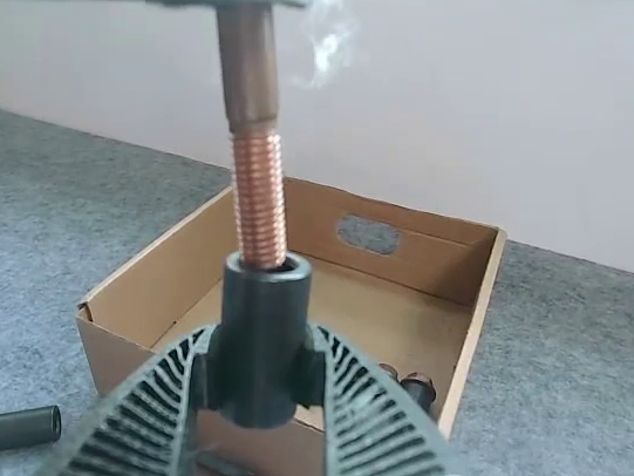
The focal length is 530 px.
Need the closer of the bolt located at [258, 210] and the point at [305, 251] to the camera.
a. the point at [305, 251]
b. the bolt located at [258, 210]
b.

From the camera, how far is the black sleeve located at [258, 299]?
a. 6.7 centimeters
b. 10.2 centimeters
b.

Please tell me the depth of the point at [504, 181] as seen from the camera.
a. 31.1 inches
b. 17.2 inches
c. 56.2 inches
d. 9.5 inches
b.

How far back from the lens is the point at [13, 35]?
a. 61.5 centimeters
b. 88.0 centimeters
a.

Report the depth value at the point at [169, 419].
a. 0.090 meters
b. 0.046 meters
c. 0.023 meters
a.

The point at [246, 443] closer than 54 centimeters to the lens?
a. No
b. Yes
b.

